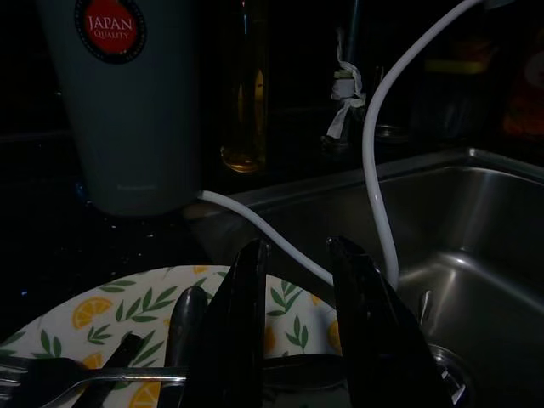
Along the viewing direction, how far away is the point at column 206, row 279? About 20.4 centimeters.
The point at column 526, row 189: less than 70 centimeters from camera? Yes.
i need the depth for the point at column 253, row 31 I'd estimate 34.8 centimeters.
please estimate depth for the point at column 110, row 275 Roughly 24.2 centimeters from the viewpoint.
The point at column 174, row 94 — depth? The camera is 27.6 centimeters from the point at column 174, row 94.
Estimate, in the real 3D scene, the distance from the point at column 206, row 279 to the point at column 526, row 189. My estimate is 52.7 centimeters.
